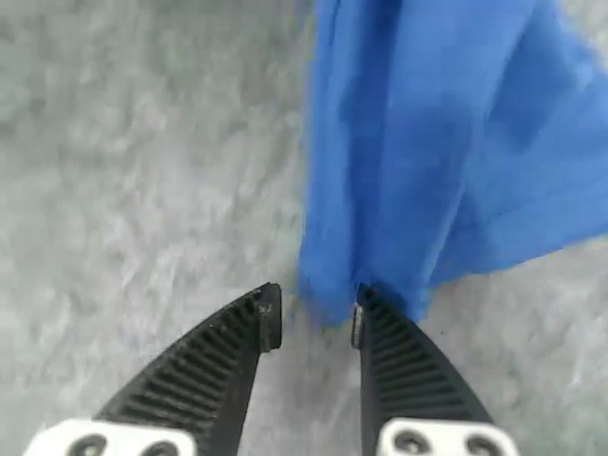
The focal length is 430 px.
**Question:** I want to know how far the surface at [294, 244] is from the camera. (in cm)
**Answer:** Around 14.4 centimetres

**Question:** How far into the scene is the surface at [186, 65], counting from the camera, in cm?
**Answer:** Around 13.6 centimetres

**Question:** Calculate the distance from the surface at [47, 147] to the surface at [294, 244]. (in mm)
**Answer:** Around 80 millimetres

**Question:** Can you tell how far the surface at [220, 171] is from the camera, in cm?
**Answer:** Around 13.9 centimetres

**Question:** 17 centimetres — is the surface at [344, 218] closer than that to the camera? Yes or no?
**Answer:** Yes

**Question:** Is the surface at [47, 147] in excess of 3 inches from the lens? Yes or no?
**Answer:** Yes

